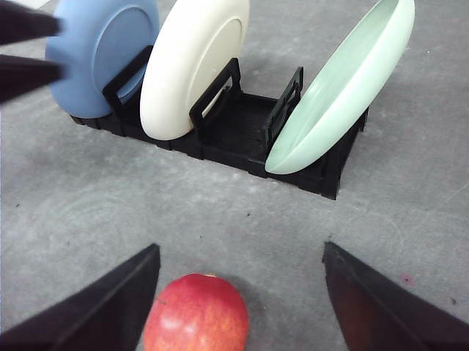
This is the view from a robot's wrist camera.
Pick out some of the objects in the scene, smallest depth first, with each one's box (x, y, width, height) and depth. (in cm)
1. light green plate: [265, 0, 150, 174]; 22.5 cm
2. red apple: [144, 273, 104, 78]; 23.2 cm
3. cream plate: [140, 0, 110, 140]; 29.8 cm
4. blue plate: [46, 0, 113, 118]; 38.0 cm
5. black dish rack: [72, 46, 296, 154]; 44.0 cm

